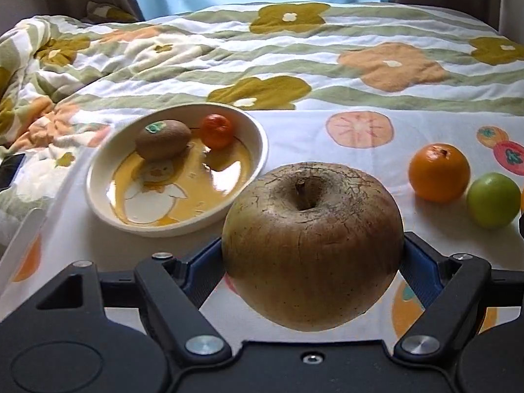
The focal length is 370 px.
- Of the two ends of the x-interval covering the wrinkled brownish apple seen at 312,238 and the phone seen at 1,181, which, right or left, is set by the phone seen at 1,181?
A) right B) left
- B) left
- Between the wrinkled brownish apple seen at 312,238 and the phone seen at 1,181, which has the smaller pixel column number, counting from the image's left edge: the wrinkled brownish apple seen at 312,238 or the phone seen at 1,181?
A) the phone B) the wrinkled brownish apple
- A) the phone
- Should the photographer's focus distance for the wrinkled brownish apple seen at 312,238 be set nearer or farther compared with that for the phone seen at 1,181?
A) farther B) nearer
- B) nearer
